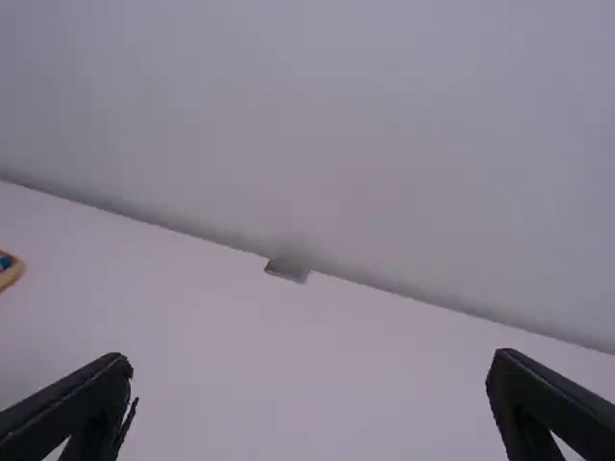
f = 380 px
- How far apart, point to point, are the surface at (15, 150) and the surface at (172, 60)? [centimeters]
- 43.3 cm
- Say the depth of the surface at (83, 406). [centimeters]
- 7.6 cm
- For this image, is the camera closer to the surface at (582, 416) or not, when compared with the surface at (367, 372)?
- yes
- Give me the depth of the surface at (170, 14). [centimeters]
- 44.5 cm
